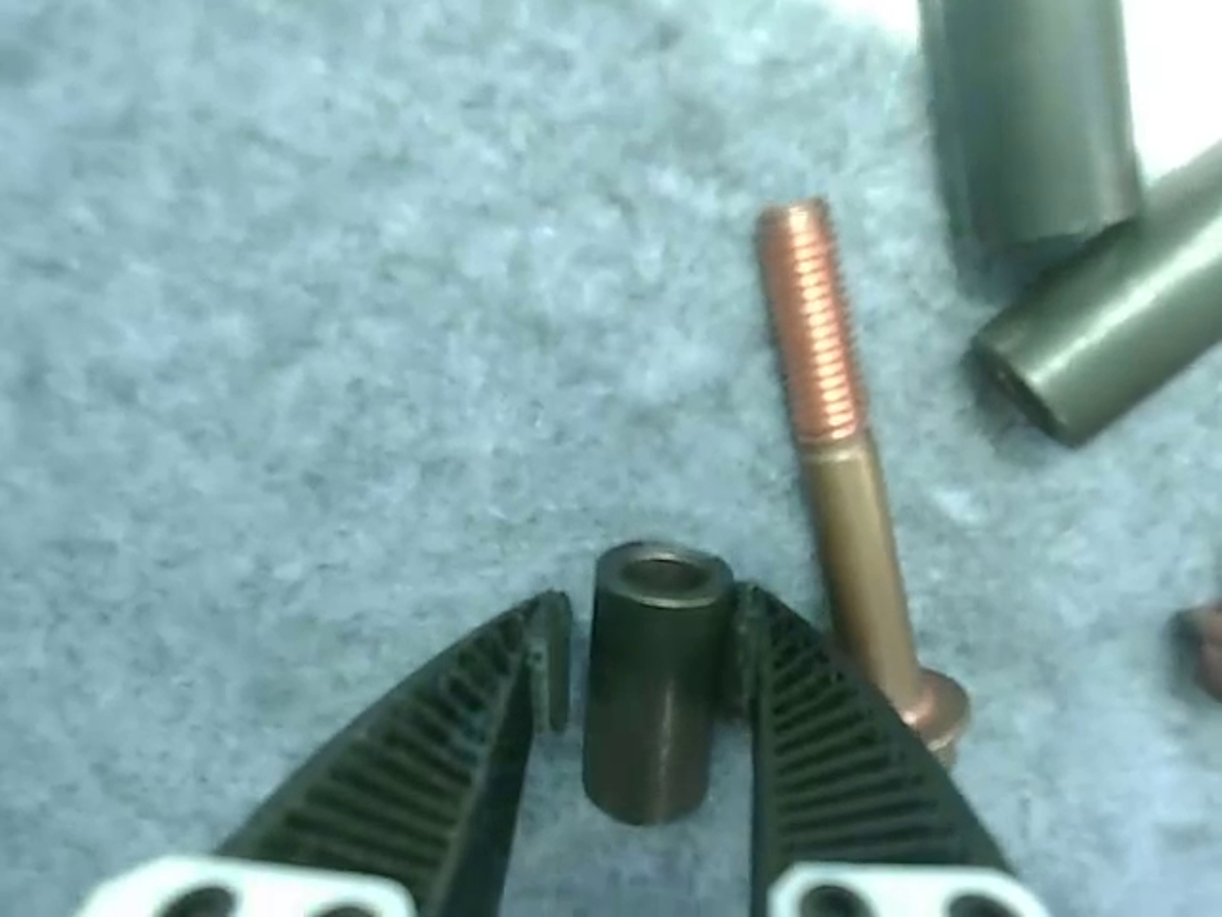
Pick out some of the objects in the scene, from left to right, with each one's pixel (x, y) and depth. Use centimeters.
1. copper bolt: [797, 247]; 9.4 cm
2. reddish brown part: [797, 245]; 9.4 cm

